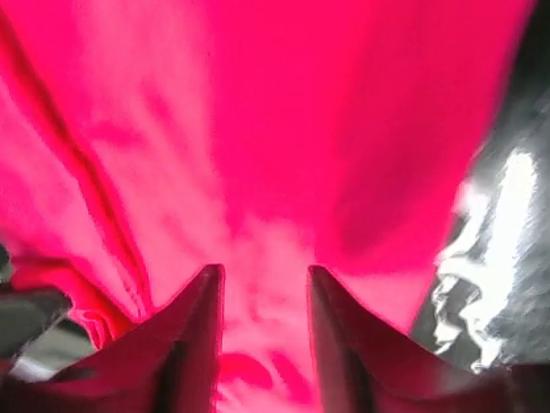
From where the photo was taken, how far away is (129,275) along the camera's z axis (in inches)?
8.58

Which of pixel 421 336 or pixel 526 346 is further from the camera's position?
pixel 421 336

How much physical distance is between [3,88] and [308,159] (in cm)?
10.2

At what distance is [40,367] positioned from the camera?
1.489 ft

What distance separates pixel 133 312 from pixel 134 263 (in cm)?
4.2

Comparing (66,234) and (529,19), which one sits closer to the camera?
(529,19)

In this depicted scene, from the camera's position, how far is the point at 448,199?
0.124 m

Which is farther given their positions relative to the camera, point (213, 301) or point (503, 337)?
point (503, 337)

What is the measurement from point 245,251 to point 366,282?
41 millimetres

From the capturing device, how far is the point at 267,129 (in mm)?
126

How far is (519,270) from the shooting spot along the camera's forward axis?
137 millimetres

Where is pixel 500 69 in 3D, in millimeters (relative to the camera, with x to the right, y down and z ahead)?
(41, -25, 94)

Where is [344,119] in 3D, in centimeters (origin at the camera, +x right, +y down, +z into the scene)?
(1.5, -1.9, 11.4)

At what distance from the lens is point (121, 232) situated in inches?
7.85

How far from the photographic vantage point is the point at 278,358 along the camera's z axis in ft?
0.698

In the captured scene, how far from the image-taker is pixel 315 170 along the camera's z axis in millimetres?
129

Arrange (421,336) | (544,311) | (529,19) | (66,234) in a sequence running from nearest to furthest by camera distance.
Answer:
(529,19)
(544,311)
(421,336)
(66,234)

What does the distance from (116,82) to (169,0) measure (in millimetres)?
36

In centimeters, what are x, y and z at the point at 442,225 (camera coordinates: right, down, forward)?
(4.2, 0.5, 13.1)

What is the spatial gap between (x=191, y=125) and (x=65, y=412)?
0.342ft

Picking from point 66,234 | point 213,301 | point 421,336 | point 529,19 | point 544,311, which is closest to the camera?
point 529,19

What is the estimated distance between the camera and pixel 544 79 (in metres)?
0.096

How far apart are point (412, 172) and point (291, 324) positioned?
0.302 feet
